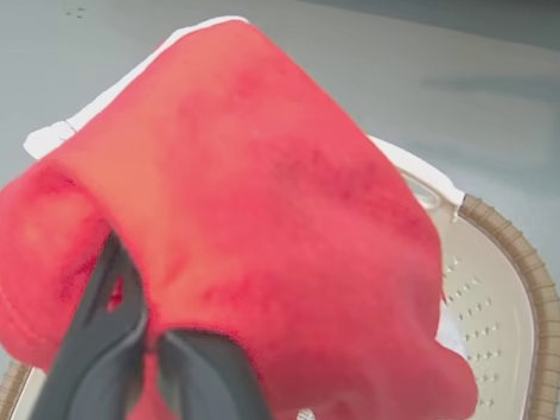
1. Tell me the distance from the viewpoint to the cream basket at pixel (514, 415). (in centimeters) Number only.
29.2
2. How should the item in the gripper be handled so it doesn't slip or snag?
Pinch a thick fold of the fabric firmly and lift it slowly so it doesn't slip or catch on anything.
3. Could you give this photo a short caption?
Gripper holding red fabric over a basket
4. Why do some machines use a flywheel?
A flywheel stores rotational energy and helps keep the machine's speed steady.
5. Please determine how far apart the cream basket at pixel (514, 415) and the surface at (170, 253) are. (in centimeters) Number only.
25.1
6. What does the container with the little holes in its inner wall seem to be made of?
It looks like molded plastic.
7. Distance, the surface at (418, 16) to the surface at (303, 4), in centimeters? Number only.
9.4
